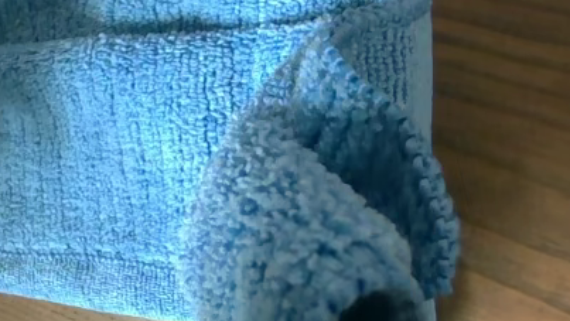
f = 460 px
Input: Would you say the spot at pixel (34, 207) or the spot at pixel (541, 318) is farther from the camera?
Output: The spot at pixel (34, 207).
Input: the depth at the spot at pixel (6, 120)?
Output: 160 mm.
Input: Say how far the spot at pixel (536, 310) is from the spot at pixel (34, 181).
Output: 173 mm.
Input: Estimate the camera's range to the spot at pixel (279, 57).
Output: 137 mm.
Input: Tell me the distance from the viewpoint to the spot at pixel (536, 310).
Output: 137 mm.
Input: Figure out whether the spot at pixel (34, 181) or the spot at pixel (546, 41) is nearer the camera.
Output: The spot at pixel (546, 41).
